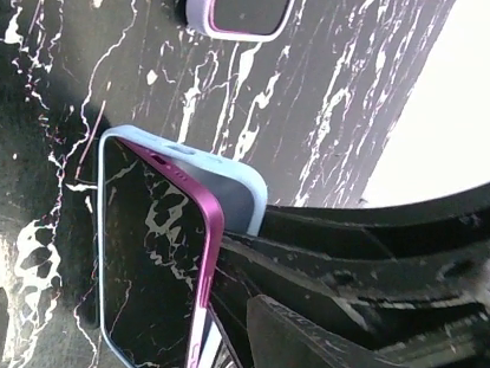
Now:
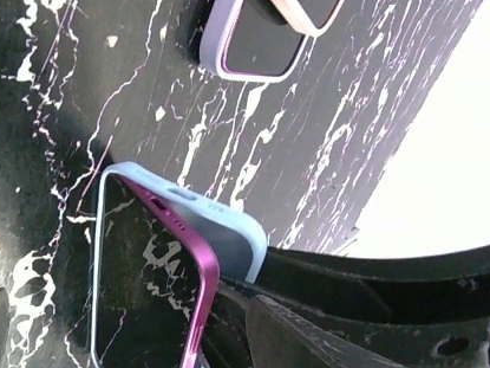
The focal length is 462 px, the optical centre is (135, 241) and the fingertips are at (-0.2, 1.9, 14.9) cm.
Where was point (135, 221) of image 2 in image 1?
[136, 188]
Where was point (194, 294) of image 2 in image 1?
[196, 261]
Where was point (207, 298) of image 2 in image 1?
[213, 250]
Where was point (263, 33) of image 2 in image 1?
out of view
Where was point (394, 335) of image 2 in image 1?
[401, 267]
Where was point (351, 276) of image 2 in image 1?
[353, 225]
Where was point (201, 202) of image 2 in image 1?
[200, 156]
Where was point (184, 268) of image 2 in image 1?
[185, 235]
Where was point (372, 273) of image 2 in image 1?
[374, 222]
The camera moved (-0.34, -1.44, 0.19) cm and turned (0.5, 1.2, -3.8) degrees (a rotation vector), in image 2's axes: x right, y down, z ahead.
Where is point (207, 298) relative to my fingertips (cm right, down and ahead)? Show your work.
Same point in image 1: (213, 250)
Lens distortion: small
Without the rotation = (213, 250) rotated by (-0.5, -1.2, 3.8) degrees = (202, 259)
Shift in y = 259 - 298 = -39 px
Pixels from centre = 259 - 241 = 18 px
Depth = (focal length × move down - pixels from centre × move ahead) / shift = (462 × (-1.44) - 18 × 0.19) / (-39) = (-665.28 - 3.42) / (-39) = -668.7 / (-39) = 17.1 cm
Right of the camera = (x - centre x) × depth / focal length = (207 - 135) × 17.1 / 462 = 2.7 cm
Down from the camera = (y - centre y) × depth / focal length = (298 - 241) × 17.1 / 462 = 2.1 cm
From the fingertips = (right, down, depth) - fingertips = (2.7, 2.1, 17.1) - (-0.2, 1.9, 14.9) = (2.9, 0.2, 2.2) cm
Is that point where the fingertips would close? maybe
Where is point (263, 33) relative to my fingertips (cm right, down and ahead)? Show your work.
Same point in image 1: out of view, so can't triangulate
Estimated depth ≈ 20.5 cm
Right of the camera = (x - centre x) × depth / focal length = (263 - 135) × 20.5 / 462 = 5.7 cm
Down from the camera = (y - centre y) × depth / focal length = (33 - 241) × 20.5 / 462 = -9.2 cm
From the fingertips = (right, down, depth) - fingertips = (5.7, -9.2, 20.5) - (-0.2, 1.9, 14.9) = (5.9, -11.1, 5.6) cm
Is that point where the fingertips would close? no
